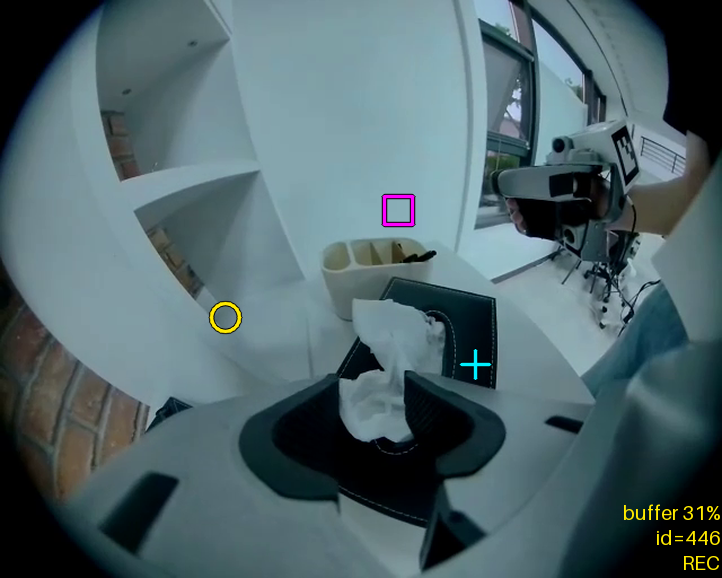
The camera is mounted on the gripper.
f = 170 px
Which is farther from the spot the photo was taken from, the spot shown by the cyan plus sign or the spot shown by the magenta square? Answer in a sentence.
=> Of the spot shown by the cyan plus sign and the spot shown by the magenta square, the camera is farther from the spot shown by the magenta square.
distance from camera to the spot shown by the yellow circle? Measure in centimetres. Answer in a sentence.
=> The spot shown by the yellow circle is at a depth of 30 centimetres.
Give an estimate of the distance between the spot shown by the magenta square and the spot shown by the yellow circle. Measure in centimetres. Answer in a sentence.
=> Measured in 3D, the distance from the spot shown by the magenta square to the spot shown by the yellow circle is 67 centimetres.
